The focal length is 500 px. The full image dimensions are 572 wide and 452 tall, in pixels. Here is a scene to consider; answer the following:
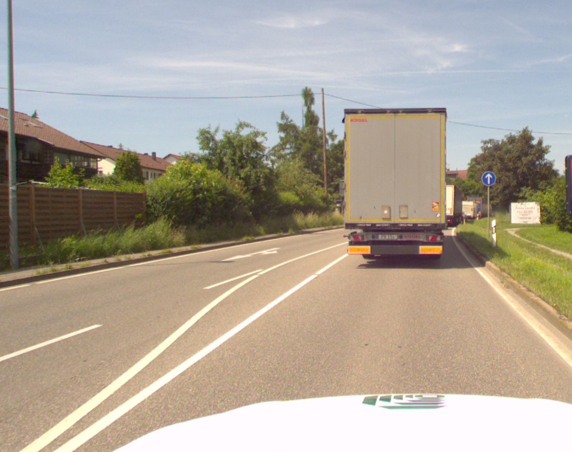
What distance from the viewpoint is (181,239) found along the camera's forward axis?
20405 mm

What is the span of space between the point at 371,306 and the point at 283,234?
1934cm

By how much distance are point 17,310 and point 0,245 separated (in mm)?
5881

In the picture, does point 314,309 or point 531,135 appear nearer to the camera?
point 314,309

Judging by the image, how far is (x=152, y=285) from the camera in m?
11.0

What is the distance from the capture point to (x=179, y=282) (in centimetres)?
1130

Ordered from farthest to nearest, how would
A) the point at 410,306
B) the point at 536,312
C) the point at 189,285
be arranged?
the point at 189,285 > the point at 410,306 > the point at 536,312

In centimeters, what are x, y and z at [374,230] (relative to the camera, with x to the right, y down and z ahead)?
(247, 13, 1351)

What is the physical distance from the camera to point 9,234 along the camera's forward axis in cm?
1386

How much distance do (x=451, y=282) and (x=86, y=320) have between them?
20.7ft

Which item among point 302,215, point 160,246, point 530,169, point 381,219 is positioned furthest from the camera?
point 530,169

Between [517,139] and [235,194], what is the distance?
103 ft

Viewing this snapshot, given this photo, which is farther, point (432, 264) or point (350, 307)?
point (432, 264)

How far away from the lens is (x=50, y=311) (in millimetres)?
8551

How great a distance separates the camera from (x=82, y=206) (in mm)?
17111

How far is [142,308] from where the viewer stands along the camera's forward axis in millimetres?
8545

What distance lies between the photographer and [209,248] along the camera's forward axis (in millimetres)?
19568

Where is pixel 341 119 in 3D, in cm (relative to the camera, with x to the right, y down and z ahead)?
(149, -266, 1263)

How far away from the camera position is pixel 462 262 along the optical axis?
13231 millimetres

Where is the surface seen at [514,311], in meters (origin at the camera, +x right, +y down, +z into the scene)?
(3.28, 1.23, 6.79)

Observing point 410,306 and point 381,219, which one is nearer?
point 410,306

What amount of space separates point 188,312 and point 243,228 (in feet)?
61.8

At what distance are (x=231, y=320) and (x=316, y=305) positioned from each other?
4.56ft
